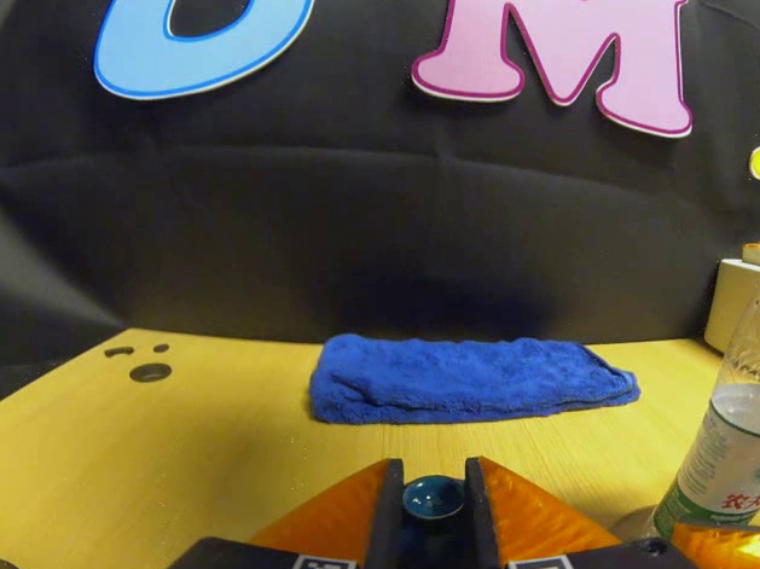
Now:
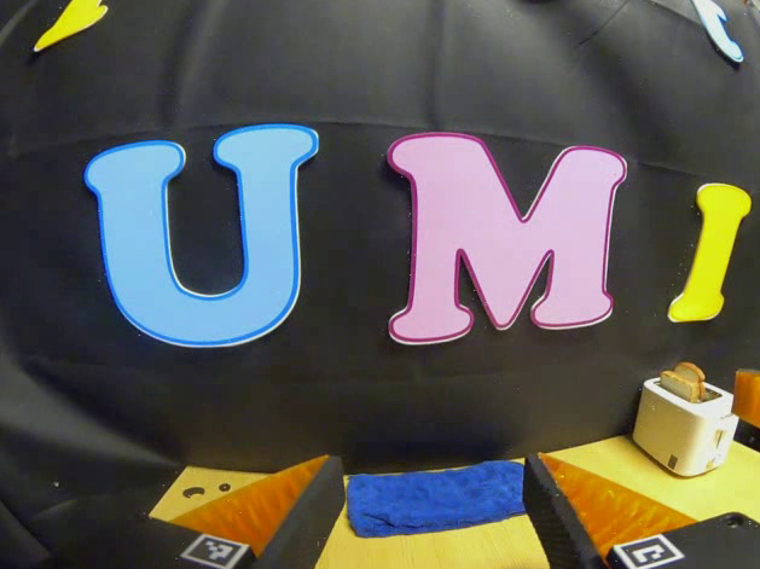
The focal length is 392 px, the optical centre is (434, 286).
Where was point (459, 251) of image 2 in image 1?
[508, 5]
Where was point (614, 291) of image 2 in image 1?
[692, 107]
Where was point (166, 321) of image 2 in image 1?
[137, 75]
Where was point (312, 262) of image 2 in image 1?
[330, 5]
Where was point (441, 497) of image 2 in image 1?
[455, 373]
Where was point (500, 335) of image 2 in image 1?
[558, 114]
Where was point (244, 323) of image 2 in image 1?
[228, 62]
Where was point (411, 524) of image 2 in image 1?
[405, 403]
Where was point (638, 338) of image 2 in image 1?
[718, 189]
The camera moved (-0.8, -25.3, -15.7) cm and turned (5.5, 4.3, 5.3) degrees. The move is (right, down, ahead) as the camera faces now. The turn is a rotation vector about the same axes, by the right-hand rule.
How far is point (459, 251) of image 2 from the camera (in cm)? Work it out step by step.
Match in image 1: (508, 5)
Lens distortion: too large to triangulate
Estimated depth ≈ 49.8 cm
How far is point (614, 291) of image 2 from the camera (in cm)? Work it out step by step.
Match in image 1: (692, 107)
Lens distortion: too large to triangulate
Estimated depth ≈ 56.9 cm
